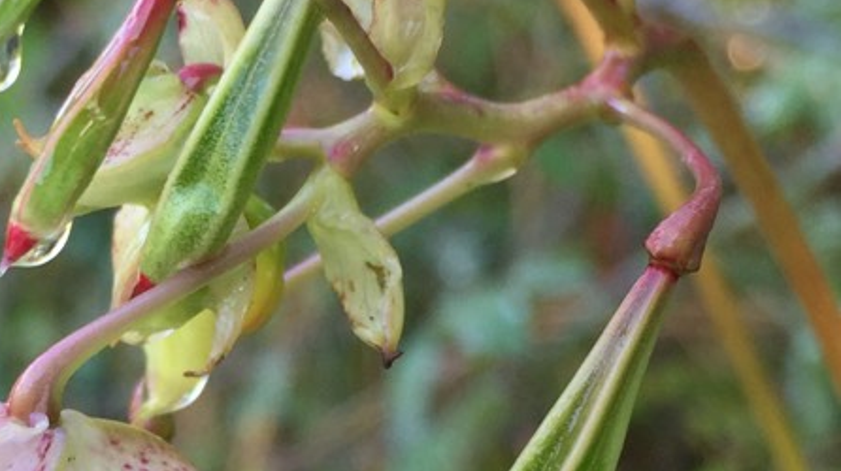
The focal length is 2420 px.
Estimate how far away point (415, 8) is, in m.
0.109
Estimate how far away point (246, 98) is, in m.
0.103
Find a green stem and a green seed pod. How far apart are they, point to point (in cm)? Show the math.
Green stem: at (142, 308), depth ≈ 10.4 cm
Green seed pod: at (249, 100), depth ≈ 10.3 cm
Offset in the image plane ≈ 1.0 cm
Depth offset = 10.4 - 10.3 = 0.1 cm
Straight-line distance = √(offset in the image plane² + depth offset²) = √(1.0² + 0.1²) = 1.0 cm
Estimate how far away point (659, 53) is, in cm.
12.1
